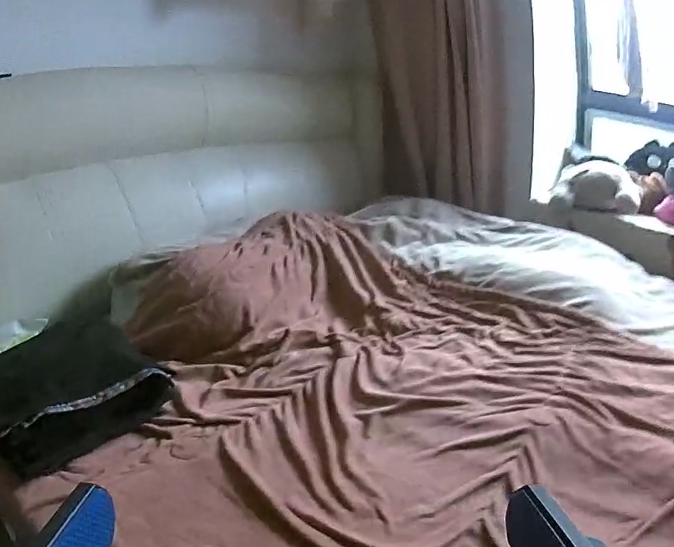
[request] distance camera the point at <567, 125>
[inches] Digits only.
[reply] 70.4
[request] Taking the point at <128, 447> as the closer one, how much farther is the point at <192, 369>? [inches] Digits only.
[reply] 8.1
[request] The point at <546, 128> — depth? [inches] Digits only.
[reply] 62.3
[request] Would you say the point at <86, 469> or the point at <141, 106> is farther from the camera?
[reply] point at <141, 106>
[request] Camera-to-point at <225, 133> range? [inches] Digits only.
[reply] 52.8
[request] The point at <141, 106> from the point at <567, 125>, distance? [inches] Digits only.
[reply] 63.5
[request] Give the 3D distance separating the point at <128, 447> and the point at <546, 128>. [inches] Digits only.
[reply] 64.9
